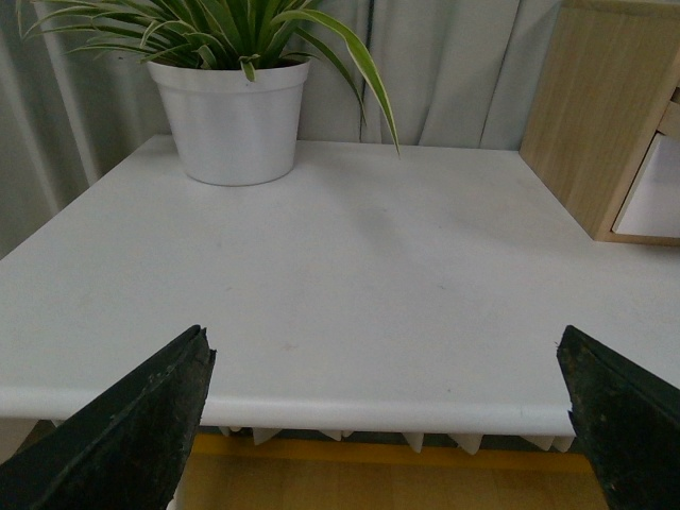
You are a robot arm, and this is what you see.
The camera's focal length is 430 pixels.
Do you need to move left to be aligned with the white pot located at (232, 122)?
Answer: yep
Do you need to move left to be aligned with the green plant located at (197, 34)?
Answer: yep
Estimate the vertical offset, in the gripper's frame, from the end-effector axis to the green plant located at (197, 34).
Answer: 5.4 cm up
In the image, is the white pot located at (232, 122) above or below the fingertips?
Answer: above
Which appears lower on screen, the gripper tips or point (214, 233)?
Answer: the gripper tips
